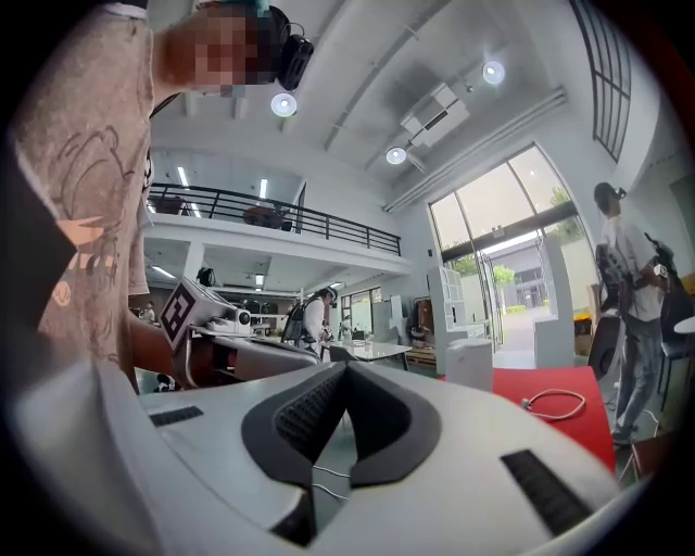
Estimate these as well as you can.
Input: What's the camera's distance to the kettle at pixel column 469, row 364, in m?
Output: 0.33m
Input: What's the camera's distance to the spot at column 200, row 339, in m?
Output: 0.12m
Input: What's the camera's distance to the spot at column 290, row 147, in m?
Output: 3.23m
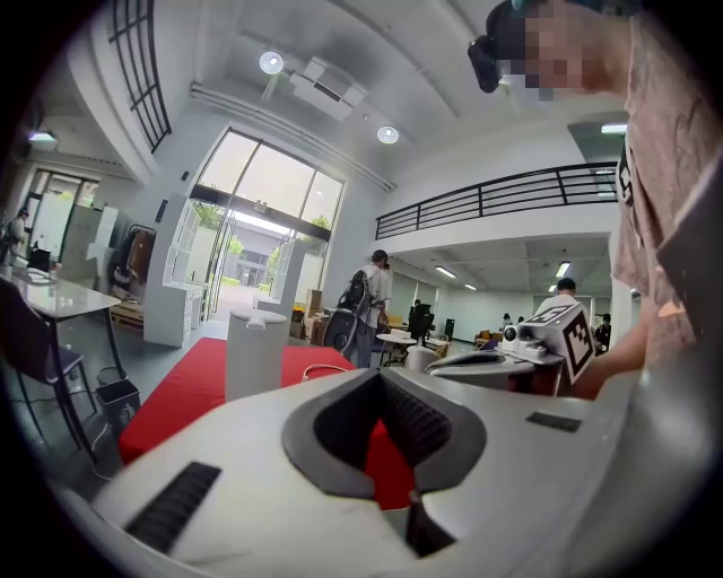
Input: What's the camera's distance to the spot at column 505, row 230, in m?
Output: 2.01m
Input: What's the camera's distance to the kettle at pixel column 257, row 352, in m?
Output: 0.23m
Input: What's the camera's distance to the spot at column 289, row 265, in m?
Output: 2.32m
